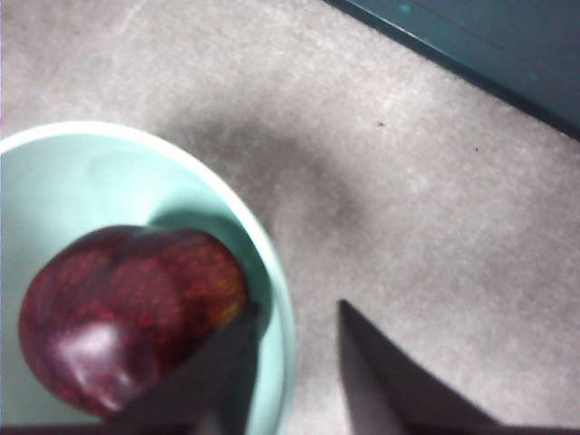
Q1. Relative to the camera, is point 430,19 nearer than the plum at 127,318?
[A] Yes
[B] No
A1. B

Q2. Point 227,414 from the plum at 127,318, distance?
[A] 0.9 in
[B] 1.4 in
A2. B

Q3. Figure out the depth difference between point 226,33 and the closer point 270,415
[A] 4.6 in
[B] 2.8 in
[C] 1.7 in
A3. C

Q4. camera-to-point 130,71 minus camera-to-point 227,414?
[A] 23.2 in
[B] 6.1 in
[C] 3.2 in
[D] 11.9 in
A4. C

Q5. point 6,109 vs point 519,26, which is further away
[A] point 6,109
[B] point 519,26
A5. A

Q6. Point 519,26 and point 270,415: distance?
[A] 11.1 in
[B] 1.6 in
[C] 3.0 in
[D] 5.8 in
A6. D

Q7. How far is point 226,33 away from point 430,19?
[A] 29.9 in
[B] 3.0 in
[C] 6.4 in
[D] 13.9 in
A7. B

